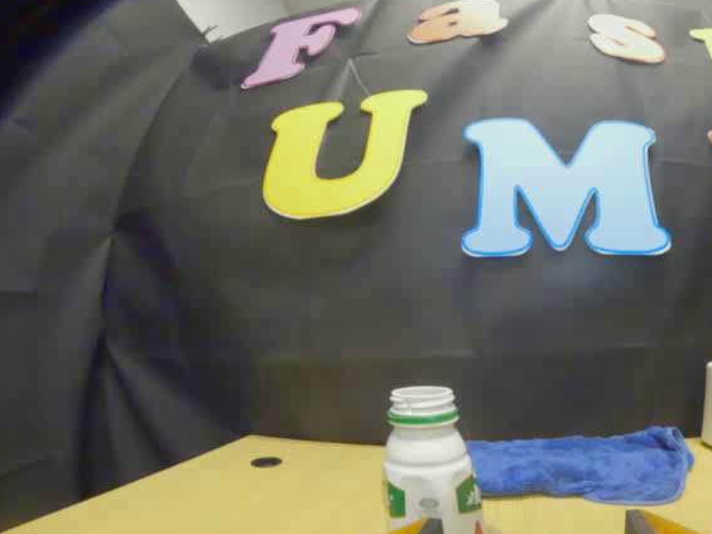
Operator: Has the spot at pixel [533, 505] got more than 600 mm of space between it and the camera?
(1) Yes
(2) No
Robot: 2
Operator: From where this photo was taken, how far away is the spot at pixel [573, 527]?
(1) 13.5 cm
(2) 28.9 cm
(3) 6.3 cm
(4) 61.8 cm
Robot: 2
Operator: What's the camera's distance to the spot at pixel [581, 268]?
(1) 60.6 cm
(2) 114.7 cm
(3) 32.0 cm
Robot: 1
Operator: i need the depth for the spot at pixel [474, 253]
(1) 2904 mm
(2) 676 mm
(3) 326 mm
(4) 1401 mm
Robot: 2
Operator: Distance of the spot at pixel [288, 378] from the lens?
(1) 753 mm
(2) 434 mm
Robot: 1
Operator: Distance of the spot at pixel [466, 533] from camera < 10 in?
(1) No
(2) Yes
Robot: 2
